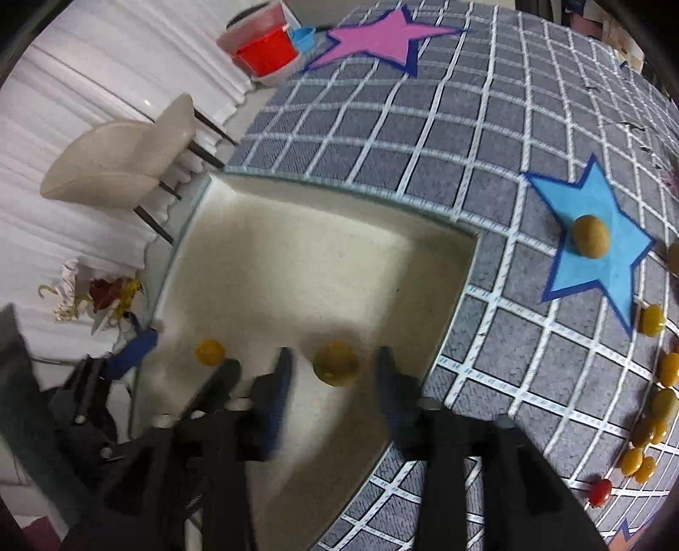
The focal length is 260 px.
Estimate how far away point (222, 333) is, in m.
0.188
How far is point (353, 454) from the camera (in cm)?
13.4
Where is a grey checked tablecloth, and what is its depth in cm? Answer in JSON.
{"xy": [489, 128], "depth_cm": 14.1}
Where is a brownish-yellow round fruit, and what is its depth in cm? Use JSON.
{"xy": [336, 364], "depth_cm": 13.5}
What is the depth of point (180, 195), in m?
1.235
